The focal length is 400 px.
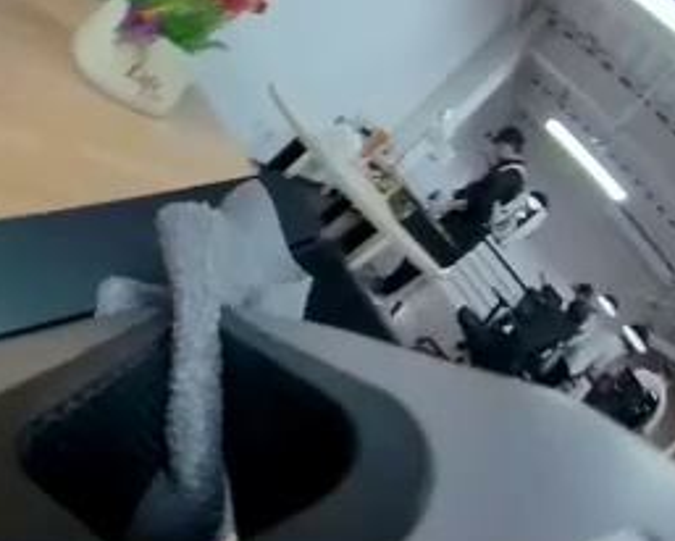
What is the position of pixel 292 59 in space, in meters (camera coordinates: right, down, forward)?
(-0.192, -1.125, 1.960)

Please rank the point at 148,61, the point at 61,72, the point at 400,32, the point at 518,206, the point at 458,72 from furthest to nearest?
the point at 458,72
the point at 518,206
the point at 400,32
the point at 148,61
the point at 61,72

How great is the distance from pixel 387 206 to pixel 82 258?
1277mm

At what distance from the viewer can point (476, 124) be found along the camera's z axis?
4298 millimetres

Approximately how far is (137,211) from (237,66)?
191.3cm

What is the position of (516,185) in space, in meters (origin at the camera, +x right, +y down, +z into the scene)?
(1.216, -0.500, 2.735)

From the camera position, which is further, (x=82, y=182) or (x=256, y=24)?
(x=256, y=24)

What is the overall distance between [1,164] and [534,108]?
17.742 feet

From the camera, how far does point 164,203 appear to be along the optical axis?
16.5 centimetres

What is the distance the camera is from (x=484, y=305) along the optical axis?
4.52 m

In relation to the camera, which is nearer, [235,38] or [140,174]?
[140,174]

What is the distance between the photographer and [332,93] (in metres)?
2.53

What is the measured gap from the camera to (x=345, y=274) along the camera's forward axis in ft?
0.71

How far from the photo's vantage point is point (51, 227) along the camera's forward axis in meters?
0.13

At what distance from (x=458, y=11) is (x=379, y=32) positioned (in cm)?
86.5

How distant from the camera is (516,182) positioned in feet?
8.95

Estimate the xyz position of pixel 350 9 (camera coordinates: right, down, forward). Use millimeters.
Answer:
(154, -1362, 1875)

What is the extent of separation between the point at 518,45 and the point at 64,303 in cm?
429.0

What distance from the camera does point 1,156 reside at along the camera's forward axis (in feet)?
0.54

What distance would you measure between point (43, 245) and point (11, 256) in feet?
0.04

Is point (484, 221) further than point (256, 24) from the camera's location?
Yes

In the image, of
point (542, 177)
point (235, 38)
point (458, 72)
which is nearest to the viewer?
point (235, 38)

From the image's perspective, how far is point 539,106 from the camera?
179.70 inches
